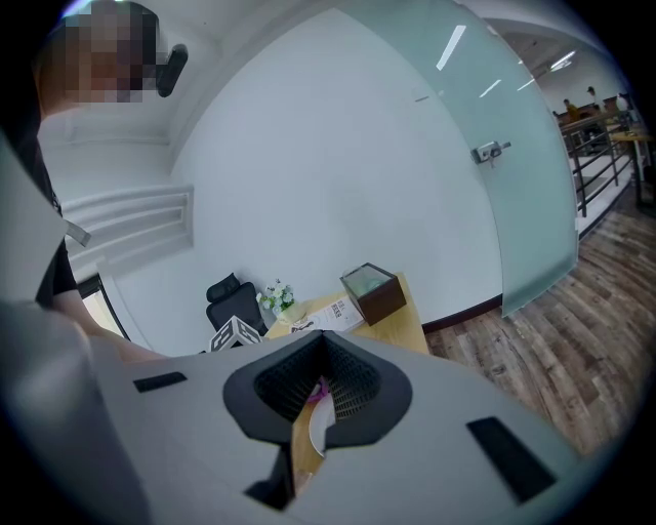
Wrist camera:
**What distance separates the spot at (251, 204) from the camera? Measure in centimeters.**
104.3 cm

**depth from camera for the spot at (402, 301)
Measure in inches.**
15.8 in

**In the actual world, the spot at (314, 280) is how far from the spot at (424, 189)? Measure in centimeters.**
88.7 cm

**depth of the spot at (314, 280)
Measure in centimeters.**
108.8 cm

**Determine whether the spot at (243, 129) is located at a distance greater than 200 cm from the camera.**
No

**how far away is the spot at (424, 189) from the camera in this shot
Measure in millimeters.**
691 mm

